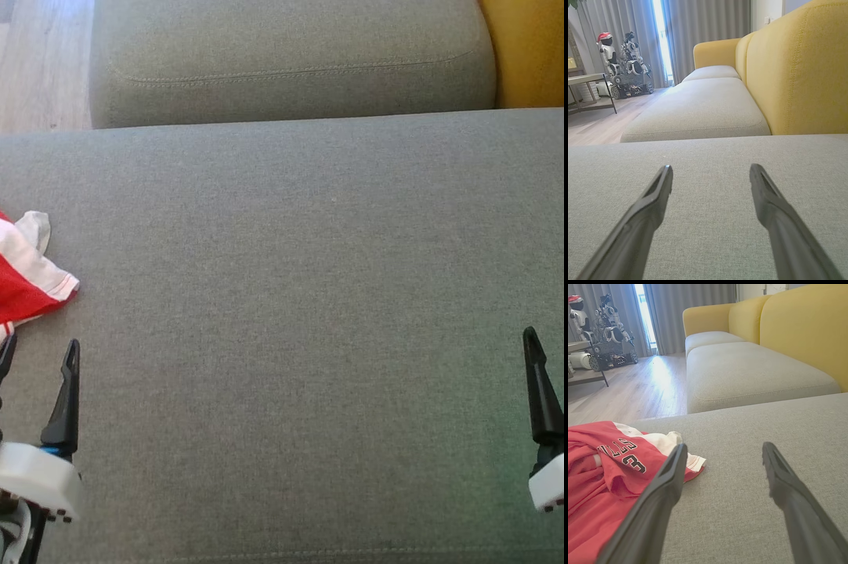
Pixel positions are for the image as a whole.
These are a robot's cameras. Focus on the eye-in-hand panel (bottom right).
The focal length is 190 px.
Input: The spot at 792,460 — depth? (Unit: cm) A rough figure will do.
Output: Around 27 cm.
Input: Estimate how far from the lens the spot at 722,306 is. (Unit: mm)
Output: Maybe 2588 mm.
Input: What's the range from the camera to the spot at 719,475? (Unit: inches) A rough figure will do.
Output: That's 10 in.
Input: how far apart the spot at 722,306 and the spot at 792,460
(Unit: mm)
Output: Close to 2842 mm.
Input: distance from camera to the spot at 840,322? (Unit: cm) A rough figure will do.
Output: It's 67 cm away.
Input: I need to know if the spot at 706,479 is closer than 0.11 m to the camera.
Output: no
